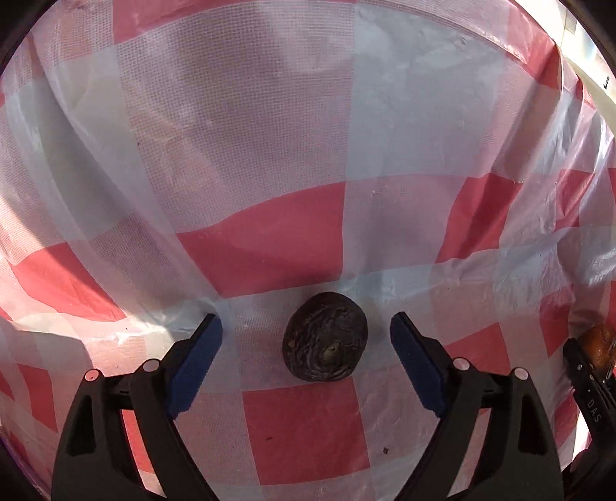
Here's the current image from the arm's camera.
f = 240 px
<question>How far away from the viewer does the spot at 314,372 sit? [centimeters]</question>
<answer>8.9 cm.</answer>
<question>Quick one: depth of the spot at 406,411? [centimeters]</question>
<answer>9.6 cm.</answer>
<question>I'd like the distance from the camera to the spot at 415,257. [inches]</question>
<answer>3.8 in.</answer>
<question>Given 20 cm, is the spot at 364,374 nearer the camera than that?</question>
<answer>Yes.</answer>
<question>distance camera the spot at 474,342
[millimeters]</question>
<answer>113 mm.</answer>
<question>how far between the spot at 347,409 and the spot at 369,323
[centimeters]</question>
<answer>4.6 cm.</answer>
